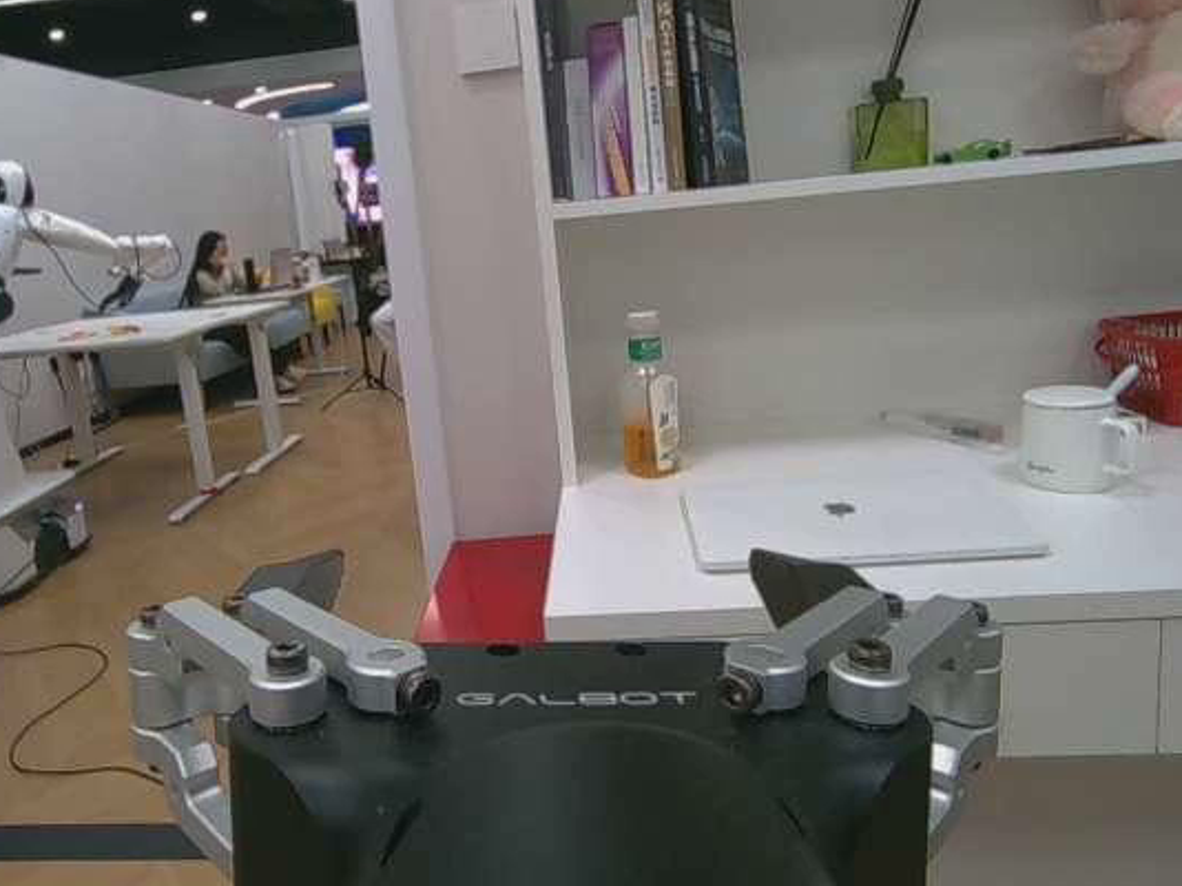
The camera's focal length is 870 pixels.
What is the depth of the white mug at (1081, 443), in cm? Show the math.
Physical size: about 10.5 cm
Endpoints: (1079, 493), (1084, 389)
Apparent size = sqrt((1084 - 1079)^2 + (493 - 389)^2) = 104 px
Distance from the camera = focal length * physical size / apparent size = 870 * 10.5 / 104 = 87.8 cm
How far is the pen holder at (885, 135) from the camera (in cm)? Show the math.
Physical size: about 9.3 cm
Endpoints: (853, 135), (928, 135)
Apparent size = 928 - 853 = 75 px
Distance from the camera = focal length * physical size / apparent size = 870 * 9.3 / 75 = 107.9 cm
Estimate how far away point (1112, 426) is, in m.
0.856
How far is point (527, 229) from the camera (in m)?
1.163
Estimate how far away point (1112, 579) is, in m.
0.700
